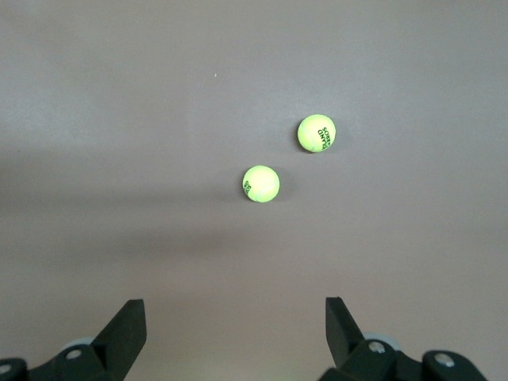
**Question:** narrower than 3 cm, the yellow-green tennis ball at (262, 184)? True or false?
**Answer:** False

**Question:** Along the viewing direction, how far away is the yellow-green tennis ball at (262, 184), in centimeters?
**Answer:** 55.0

